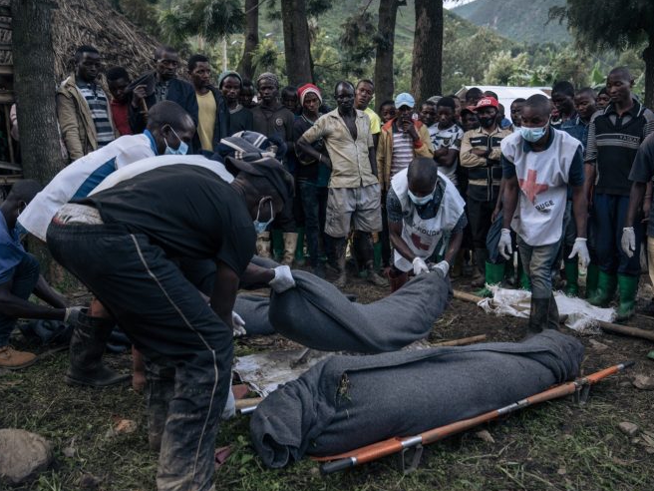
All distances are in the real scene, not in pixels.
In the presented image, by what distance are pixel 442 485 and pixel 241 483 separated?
3.11 feet

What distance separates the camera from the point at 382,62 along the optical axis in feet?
39.2

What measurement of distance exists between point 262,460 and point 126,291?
1095mm

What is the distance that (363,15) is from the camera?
559 inches

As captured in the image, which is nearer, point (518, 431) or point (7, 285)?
point (518, 431)

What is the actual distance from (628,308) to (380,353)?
113 inches

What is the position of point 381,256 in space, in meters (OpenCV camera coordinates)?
(0.65, 0.14, 7.26)

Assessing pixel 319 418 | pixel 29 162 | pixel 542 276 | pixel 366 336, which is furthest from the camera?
pixel 29 162

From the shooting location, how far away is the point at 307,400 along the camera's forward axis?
302 centimetres

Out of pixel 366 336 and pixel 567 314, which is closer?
pixel 366 336

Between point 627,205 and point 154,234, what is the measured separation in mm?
4407

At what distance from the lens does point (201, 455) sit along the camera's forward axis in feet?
8.67

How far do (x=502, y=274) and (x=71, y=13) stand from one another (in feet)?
22.3

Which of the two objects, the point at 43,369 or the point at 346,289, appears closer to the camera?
the point at 43,369

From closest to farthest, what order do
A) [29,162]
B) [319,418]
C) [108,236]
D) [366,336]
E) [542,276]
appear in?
[108,236], [319,418], [366,336], [542,276], [29,162]

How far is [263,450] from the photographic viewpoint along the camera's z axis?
2.95 m

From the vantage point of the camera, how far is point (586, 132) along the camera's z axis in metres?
5.97

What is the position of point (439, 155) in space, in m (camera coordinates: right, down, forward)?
(1.24, -0.99, 6.70)

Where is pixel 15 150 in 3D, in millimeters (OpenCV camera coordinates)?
(-3042, -932, 6160)

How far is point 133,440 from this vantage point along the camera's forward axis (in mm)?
3321

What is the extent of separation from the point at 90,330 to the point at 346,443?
1775 mm

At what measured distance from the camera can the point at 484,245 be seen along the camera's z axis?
666 centimetres

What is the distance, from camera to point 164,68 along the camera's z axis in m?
6.13
